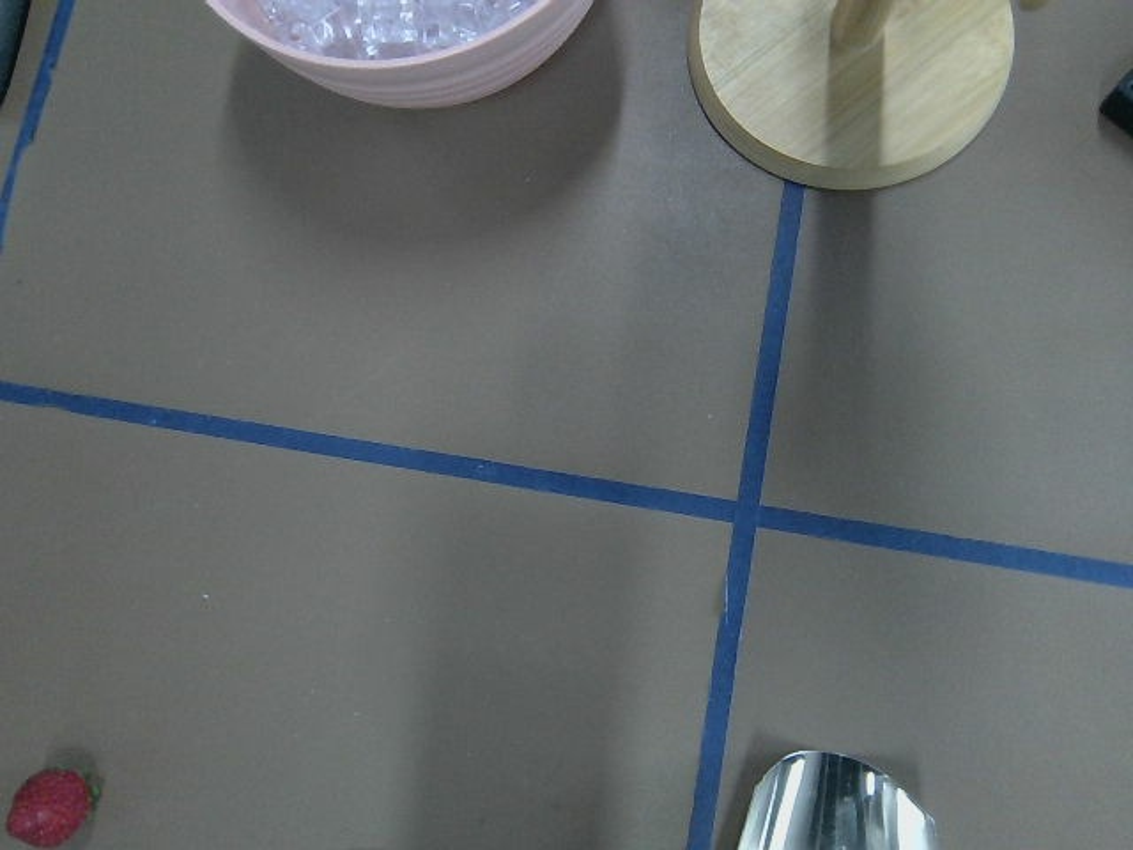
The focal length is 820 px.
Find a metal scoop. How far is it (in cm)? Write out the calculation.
Position in the image: (820, 801)
Opposite edges: (753, 800), (912, 800)
Span in the image = 912 − 753 = 159 px
Physical span ≈ 6.4 cm
Distance = focal length × physical span / span in the image = 820 × 6.4 / 159 = 33.0 cm
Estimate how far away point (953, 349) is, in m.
0.373
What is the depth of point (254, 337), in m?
0.405
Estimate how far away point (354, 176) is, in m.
0.413
